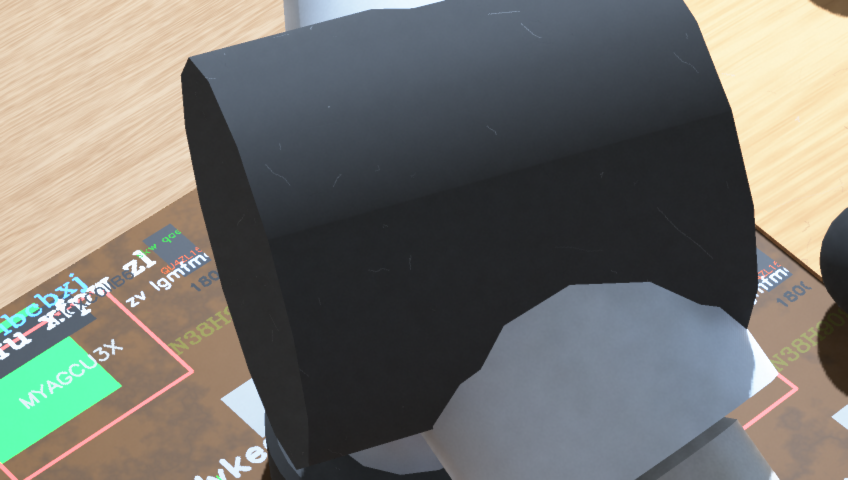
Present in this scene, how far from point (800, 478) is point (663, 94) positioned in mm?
588

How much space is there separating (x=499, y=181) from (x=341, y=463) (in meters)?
0.56

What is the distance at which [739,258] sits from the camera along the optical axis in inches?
21.73

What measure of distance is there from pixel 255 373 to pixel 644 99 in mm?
117

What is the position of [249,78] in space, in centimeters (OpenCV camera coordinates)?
(-3.6, -3.3, 54.3)

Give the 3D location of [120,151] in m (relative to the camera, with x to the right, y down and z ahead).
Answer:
(-0.261, -0.076, 2.255)

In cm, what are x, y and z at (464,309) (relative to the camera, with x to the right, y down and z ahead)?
(0.8, 1.4, 53.6)

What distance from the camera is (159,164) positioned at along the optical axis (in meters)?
2.24

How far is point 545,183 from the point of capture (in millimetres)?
535

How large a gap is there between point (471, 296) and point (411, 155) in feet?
0.10

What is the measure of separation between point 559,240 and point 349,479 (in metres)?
0.55

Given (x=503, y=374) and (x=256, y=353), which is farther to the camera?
(x=256, y=353)

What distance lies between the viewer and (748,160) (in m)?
1.23

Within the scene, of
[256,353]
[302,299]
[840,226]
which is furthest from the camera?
[840,226]

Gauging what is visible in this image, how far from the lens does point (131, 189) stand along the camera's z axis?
2.22 m

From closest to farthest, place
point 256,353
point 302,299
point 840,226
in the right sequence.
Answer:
point 302,299 → point 256,353 → point 840,226

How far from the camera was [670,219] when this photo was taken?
21.34 inches

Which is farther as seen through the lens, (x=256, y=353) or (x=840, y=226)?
(x=840, y=226)

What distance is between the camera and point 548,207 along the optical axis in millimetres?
536

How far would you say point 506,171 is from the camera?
53.3cm

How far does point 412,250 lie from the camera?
530 millimetres
